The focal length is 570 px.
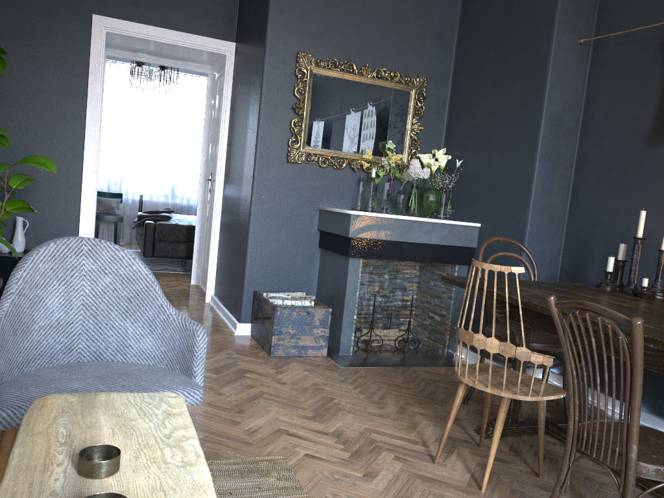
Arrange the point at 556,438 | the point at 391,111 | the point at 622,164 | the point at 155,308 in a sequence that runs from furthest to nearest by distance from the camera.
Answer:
the point at 391,111 > the point at 622,164 > the point at 556,438 > the point at 155,308

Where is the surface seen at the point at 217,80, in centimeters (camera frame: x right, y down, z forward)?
(-115, -179, 578)

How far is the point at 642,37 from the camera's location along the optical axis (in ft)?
10.6

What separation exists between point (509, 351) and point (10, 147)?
4.11 m

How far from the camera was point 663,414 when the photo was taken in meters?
2.98

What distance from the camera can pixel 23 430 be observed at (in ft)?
3.43

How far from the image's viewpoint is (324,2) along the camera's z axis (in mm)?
4054

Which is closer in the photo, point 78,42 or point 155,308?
point 155,308

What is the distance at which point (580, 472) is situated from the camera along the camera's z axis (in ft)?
7.92

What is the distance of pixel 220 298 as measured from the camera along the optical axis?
4.88m

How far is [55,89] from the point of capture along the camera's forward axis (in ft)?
14.8

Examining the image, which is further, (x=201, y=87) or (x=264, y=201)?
(x=201, y=87)

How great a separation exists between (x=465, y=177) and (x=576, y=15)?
4.13 feet

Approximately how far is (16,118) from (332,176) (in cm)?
250

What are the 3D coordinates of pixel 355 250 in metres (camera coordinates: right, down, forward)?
(0.15, -0.05, 3.75)

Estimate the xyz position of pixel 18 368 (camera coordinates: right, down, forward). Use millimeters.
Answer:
(-941, 331, 1725)

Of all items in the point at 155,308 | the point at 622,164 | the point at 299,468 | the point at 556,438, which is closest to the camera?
the point at 155,308

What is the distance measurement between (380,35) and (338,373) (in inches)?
98.0

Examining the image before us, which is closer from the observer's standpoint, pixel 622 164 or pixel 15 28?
pixel 622 164

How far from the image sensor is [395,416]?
111 inches

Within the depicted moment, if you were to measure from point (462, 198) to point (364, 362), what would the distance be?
4.75 ft

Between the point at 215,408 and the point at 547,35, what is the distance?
9.53 feet

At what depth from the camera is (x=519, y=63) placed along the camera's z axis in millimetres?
3753
